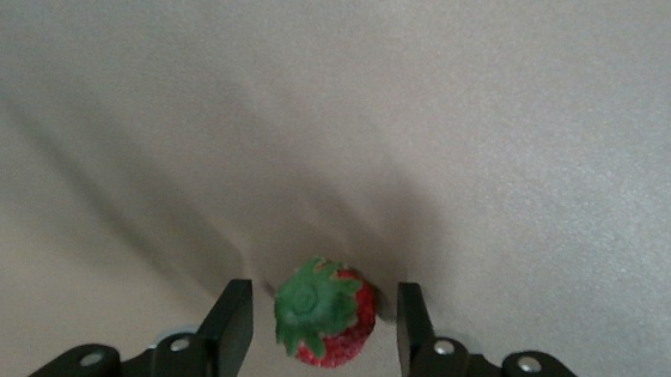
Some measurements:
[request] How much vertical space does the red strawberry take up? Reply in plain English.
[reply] The red strawberry rises 3cm from the work surface.
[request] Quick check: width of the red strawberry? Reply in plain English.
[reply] The red strawberry measures 3cm across.
